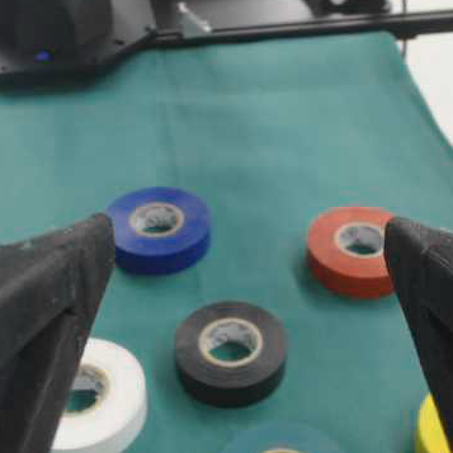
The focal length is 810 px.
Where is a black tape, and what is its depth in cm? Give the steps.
Location: (220, 385)
Edge pixels: (175, 354), (286, 354)
Apparent size = 286 - 175 = 111 px
True size ≈ 6.4 cm
Depth = focal length × true size / apparent size = 810 × 6.4 / 111 = 46.7 cm
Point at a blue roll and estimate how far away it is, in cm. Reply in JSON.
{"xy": [160, 222], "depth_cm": 58.1}
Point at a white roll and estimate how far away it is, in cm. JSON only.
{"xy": [95, 434], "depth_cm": 42.0}
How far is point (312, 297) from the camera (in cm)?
53.0
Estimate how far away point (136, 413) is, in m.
0.43
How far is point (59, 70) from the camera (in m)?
0.72
